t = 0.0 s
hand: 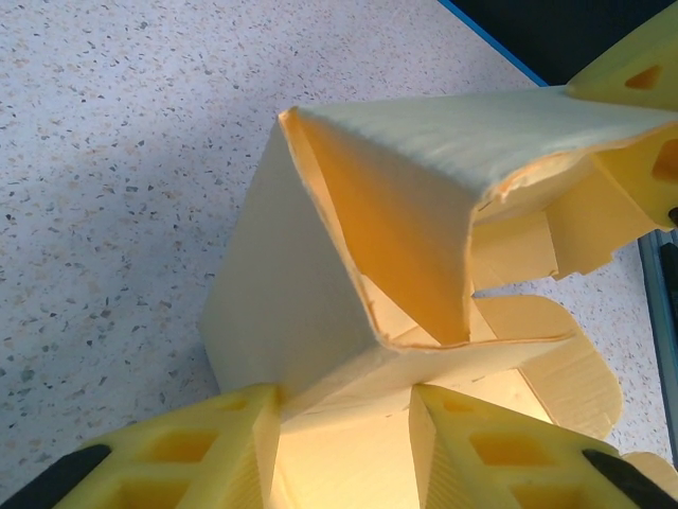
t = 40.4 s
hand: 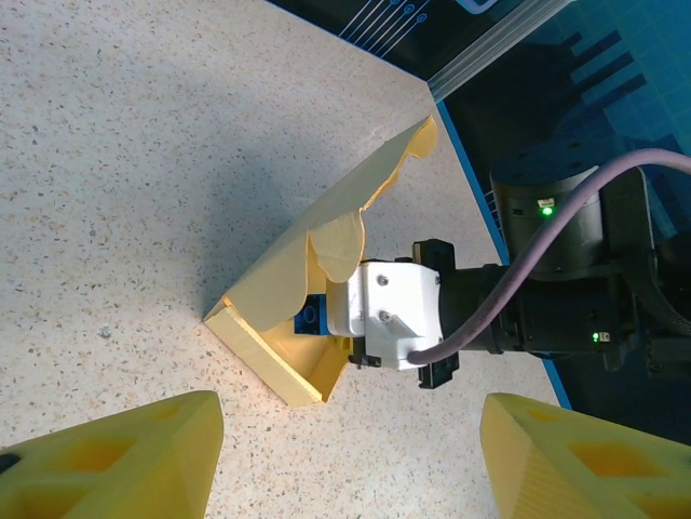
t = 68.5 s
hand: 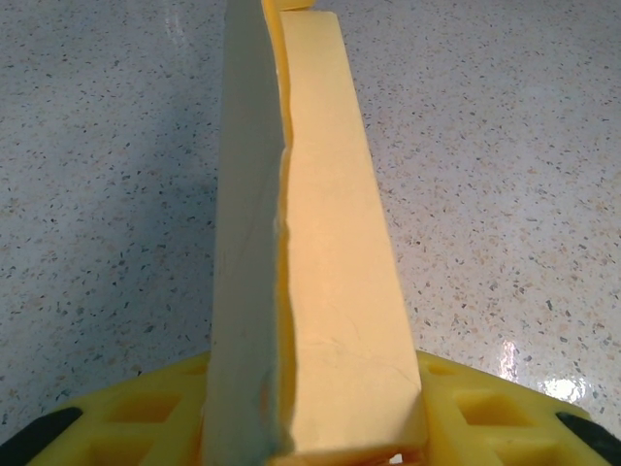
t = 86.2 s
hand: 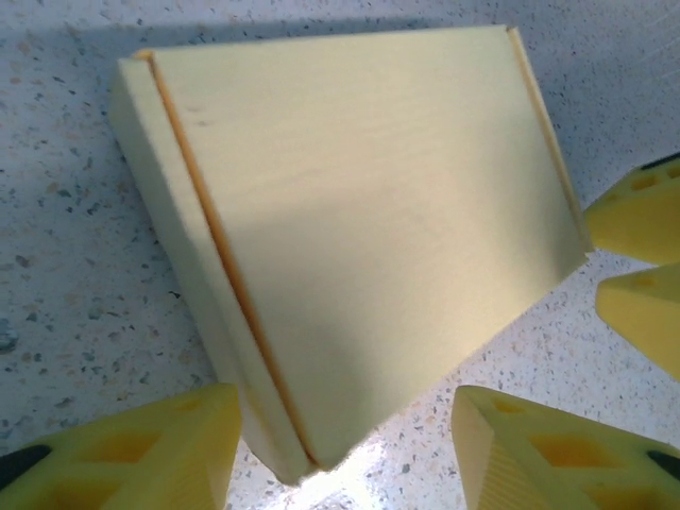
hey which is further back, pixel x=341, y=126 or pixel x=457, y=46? pixel x=457, y=46
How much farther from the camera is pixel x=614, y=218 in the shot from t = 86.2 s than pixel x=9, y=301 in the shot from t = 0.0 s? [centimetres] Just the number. 4
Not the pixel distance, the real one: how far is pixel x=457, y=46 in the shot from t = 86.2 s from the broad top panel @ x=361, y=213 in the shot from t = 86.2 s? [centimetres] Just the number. 8
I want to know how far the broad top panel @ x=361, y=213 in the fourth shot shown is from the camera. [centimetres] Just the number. 11
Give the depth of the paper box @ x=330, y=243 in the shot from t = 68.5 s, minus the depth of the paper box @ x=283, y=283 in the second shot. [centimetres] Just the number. -17
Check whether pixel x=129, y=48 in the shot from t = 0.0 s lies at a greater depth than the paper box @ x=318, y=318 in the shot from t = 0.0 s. Yes
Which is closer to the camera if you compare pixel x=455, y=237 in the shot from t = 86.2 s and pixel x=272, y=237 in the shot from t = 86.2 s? pixel x=272, y=237 in the shot from t = 86.2 s
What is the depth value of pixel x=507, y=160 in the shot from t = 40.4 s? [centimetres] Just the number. 24
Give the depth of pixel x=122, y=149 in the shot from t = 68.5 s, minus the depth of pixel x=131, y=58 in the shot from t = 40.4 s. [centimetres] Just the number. -14
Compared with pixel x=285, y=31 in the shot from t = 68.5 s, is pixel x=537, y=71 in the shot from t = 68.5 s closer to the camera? No
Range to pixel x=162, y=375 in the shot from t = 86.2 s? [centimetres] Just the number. 12
